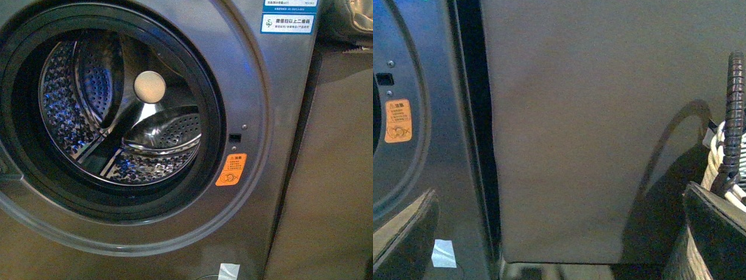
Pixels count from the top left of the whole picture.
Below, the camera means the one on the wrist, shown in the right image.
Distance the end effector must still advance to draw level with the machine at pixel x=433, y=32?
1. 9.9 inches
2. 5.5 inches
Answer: 1. 9.9 inches
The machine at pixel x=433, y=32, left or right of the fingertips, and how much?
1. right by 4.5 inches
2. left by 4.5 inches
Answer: 2. left by 4.5 inches
